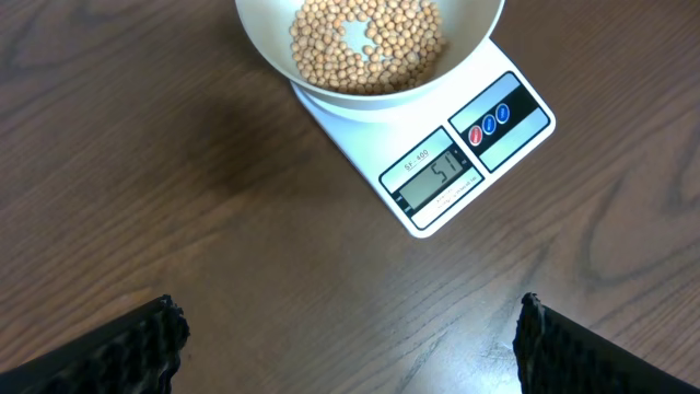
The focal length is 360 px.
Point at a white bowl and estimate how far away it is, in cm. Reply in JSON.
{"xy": [270, 16], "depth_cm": 25.6}
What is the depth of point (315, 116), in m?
0.290
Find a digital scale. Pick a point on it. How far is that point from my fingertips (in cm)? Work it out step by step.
Where the fingertips would meet: at (349, 322), depth: about 9.5 cm
Digital scale: at (431, 148), depth: about 28.6 cm
Forward = object depth - fingertip depth = 28.6 - 9.5 = 19.1 cm
Right of the fingertips: about 6.4 cm
Down from the fingertips: about -7.3 cm
Distance = sqrt(forward^2 + right^2 + down^2) = sqrt(19.1^2 + 6.4^2 + (-7.3)^2) = 21.4 cm
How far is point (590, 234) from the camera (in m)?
0.295
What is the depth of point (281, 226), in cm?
30.2
